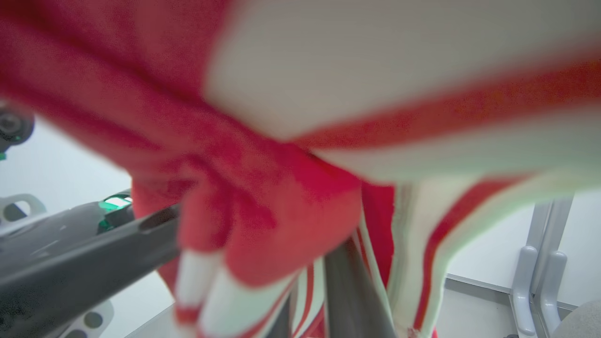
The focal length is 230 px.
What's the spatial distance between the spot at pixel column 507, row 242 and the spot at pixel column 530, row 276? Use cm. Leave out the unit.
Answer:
11.1
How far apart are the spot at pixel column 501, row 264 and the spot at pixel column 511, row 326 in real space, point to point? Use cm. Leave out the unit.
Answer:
17.5
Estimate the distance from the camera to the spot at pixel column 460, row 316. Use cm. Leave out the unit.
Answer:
68.7
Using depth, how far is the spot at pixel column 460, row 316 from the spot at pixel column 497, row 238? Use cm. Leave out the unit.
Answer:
26.6
